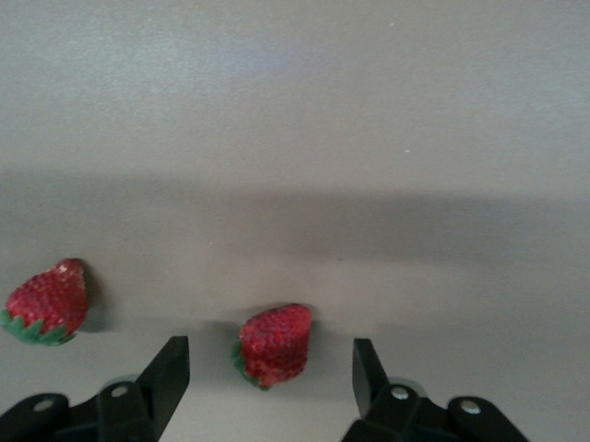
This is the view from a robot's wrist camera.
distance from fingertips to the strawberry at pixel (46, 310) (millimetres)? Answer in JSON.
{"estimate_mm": 98}

